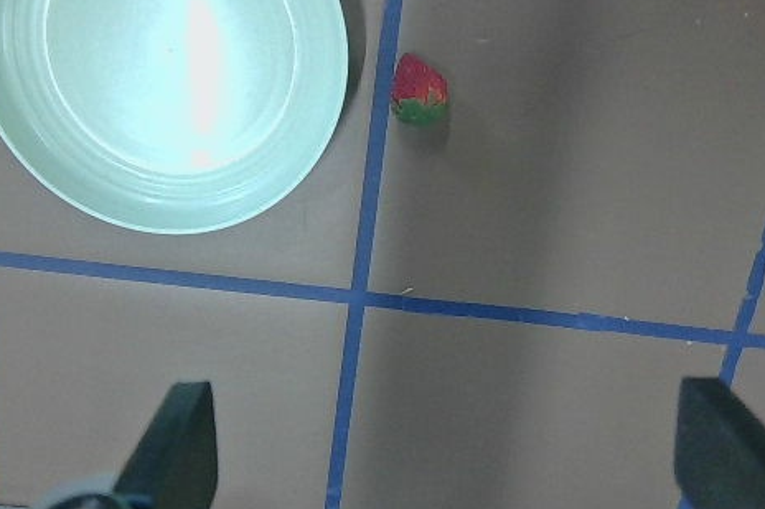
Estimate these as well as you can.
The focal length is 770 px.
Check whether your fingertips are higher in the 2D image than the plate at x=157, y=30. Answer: no
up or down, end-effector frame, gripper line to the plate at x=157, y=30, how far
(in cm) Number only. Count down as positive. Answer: -7.9
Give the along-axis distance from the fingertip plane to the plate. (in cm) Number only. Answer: 27.3
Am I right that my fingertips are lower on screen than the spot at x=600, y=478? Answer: no
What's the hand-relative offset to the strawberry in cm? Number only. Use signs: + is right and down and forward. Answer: [-0.2, -4.8, +25.6]
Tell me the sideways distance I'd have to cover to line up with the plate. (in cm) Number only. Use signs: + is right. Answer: -14.2
